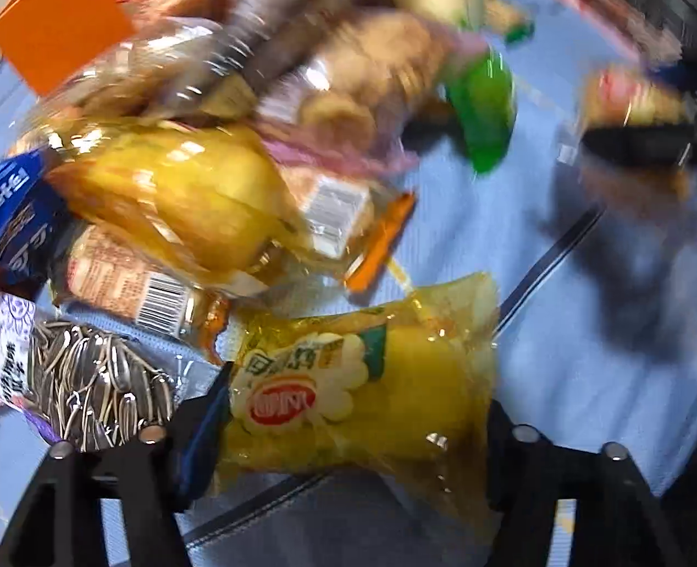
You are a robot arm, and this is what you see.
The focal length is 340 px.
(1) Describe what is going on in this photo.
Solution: A black gripper is around a yellow packet on a light blue cloth surface. A pile of other packaged snacks lies behind and to the left of it. On the right, a blurry black gripper is near another packaged item.
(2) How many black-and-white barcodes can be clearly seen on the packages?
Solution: Two barcodes can be clearly seen.
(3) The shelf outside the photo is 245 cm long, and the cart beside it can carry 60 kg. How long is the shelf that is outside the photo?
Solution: The shelf is 245 cm long.
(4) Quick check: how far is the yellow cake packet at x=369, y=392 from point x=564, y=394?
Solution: Roughly 102 millimetres in a straight line.
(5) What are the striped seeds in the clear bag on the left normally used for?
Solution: Eating as a snack.
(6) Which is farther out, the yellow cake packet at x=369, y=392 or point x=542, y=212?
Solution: Point x=542, y=212 is the more distant one.
